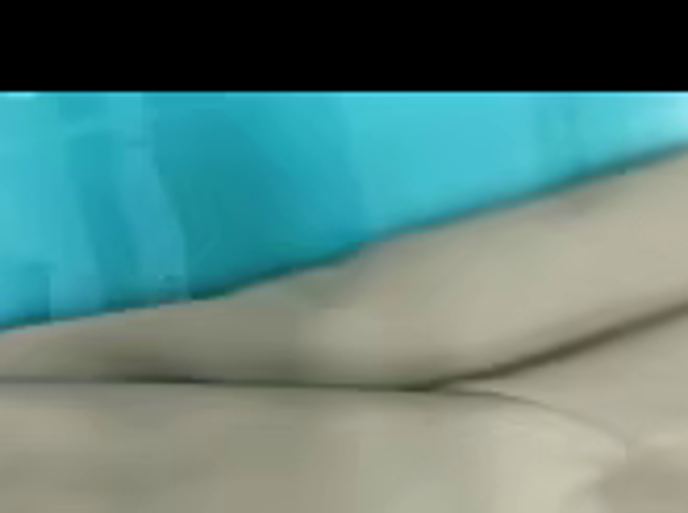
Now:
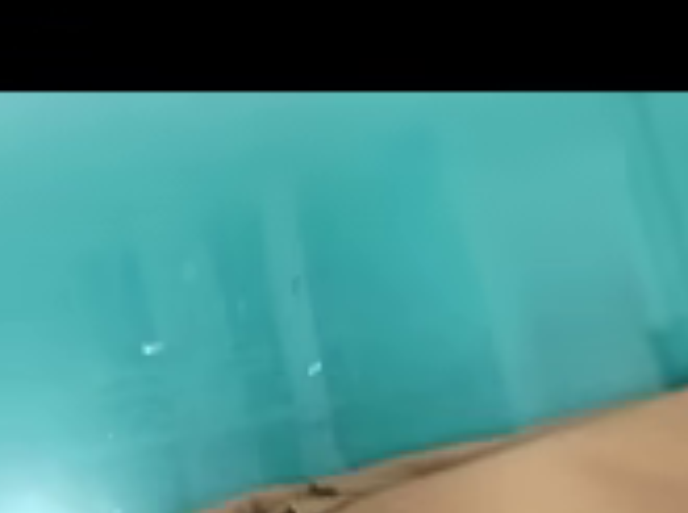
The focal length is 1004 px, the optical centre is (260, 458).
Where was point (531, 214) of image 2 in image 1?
out of view
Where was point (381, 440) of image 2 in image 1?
[147, 229]
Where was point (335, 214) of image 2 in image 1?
out of view
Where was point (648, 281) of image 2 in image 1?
out of view
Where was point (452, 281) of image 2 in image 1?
out of view
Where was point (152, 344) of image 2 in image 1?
out of view
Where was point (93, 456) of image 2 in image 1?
out of view
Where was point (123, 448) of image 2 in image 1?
out of view
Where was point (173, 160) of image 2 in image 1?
out of view
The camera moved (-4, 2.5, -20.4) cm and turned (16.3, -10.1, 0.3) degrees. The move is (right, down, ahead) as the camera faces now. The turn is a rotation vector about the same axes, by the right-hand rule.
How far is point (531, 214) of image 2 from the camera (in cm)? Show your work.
Match in image 1: out of view, so can't triangulate
Estimated depth ≈ 50.0 cm
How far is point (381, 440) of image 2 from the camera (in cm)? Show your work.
Match in image 1: (147, 229)
Lens distortion: small
With the camera's turn undone = (147, 229) rotated by (-16.3, 10.1, -0.3) degrees = (326, 520)
Shift in y = 520 - 440 = 80 px
Pixels from centre = 520 - 458 = 62 px
Depth = (focal length * move down - pixels from centre * move ahead) / shift = (1004 * 2.5 - 62 * (-20.4)) / 80 = (2510 - (-1264.8)) / 80 = 3774.8 / 80 = 47.2 cm
